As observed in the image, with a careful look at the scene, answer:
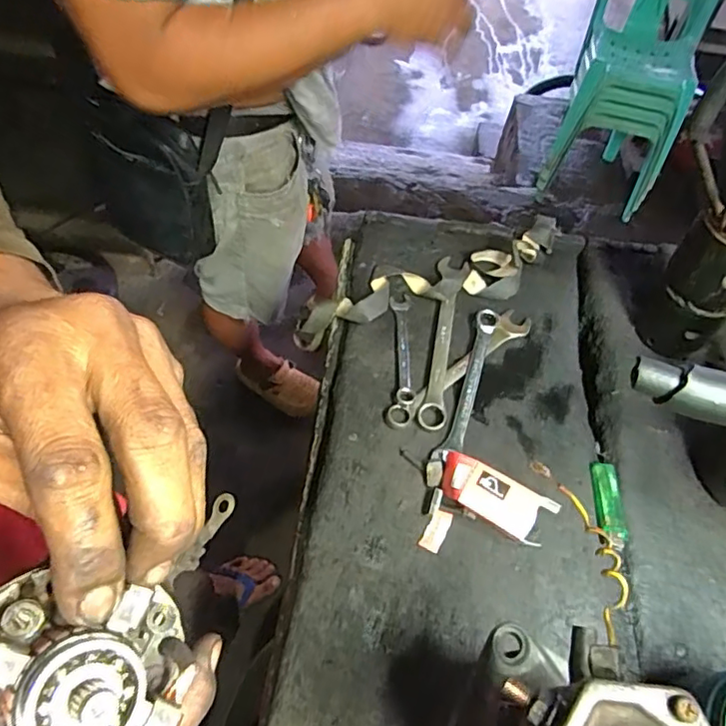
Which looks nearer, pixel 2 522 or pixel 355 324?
pixel 2 522

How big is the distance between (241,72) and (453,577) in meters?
0.475

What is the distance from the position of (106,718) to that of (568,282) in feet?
2.078

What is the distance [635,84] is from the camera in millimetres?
1889

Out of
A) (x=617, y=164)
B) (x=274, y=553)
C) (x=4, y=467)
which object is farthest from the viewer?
(x=617, y=164)

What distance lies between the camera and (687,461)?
542 millimetres

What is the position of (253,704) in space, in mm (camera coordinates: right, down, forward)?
(-155, 488, 835)

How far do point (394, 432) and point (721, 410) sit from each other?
1.008 ft

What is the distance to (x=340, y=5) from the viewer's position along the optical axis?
492 mm

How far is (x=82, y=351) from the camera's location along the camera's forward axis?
0.613ft

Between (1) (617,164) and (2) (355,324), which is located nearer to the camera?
(2) (355,324)

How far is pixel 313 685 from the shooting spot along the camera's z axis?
442 millimetres

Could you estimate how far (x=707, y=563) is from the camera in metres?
0.490

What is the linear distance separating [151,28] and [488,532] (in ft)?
1.696

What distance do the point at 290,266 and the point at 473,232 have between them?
0.372 meters

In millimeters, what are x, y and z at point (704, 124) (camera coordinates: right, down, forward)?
(261, -183, 406)

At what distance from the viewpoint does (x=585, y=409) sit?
1.918 feet

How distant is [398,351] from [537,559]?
0.808 feet

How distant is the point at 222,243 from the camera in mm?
899

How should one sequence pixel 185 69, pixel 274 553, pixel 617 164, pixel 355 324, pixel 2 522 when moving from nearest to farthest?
pixel 2 522 < pixel 185 69 < pixel 355 324 < pixel 274 553 < pixel 617 164

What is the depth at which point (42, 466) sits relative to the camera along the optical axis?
16.5cm

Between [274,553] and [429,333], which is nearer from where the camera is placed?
[429,333]

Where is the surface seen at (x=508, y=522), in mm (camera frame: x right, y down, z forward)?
(125, 136, 476)
